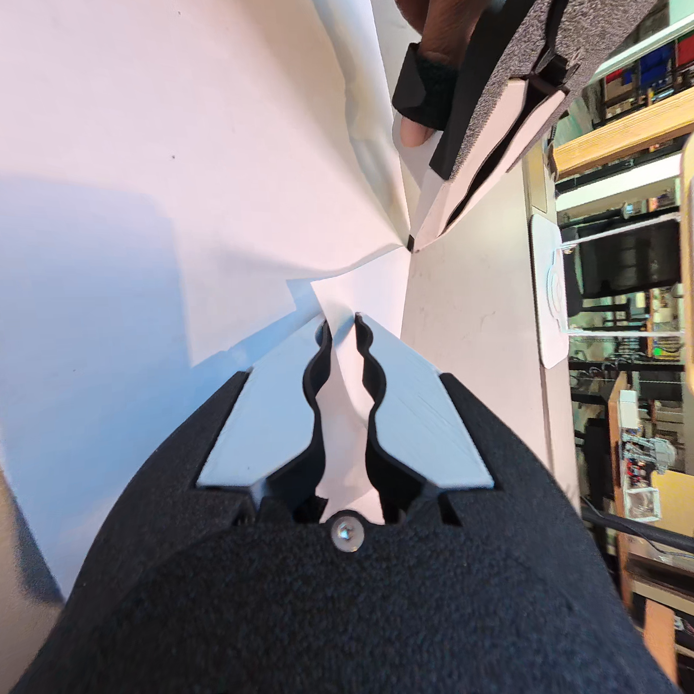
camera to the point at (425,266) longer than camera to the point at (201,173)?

Yes.

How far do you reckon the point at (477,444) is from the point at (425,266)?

About 17.6 cm.

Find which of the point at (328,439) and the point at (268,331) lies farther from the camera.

The point at (328,439).

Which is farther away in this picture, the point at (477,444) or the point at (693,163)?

The point at (693,163).

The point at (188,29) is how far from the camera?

About 11.3 cm.

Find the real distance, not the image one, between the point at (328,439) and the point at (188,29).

About 18.4 cm.

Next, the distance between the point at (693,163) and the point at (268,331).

About 49.2 cm.

